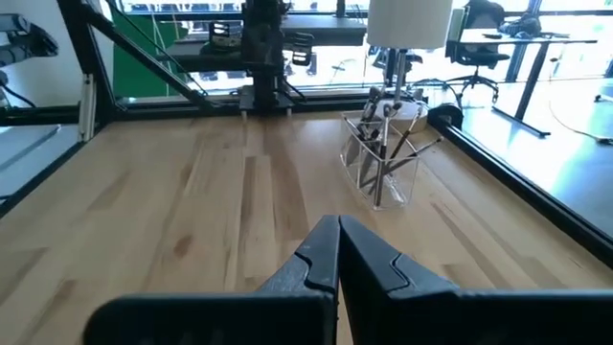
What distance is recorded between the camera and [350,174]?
50.9cm

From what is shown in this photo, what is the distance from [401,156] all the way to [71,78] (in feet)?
2.610

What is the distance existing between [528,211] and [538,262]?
0.341 ft

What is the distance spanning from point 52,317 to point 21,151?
434 millimetres

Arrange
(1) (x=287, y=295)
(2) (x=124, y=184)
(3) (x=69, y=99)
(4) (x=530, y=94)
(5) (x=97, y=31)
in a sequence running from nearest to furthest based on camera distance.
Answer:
(1) (x=287, y=295), (2) (x=124, y=184), (5) (x=97, y=31), (3) (x=69, y=99), (4) (x=530, y=94)

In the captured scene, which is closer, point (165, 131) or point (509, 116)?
point (165, 131)

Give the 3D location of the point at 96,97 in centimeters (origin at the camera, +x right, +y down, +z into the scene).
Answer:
(-46.4, -16.5, 66.4)

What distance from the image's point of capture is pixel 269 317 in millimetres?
35

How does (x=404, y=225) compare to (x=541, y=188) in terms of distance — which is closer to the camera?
(x=404, y=225)

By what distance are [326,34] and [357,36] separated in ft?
0.381

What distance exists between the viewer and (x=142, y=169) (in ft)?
1.713

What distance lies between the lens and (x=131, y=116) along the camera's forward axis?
70.8 cm

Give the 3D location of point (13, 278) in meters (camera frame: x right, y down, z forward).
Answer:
(-0.312, 0.110, 0.323)

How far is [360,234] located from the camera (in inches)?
3.46

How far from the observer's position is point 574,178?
2.212 metres

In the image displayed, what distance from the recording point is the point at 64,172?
1.671 ft

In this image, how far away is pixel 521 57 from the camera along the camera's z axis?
3815 millimetres
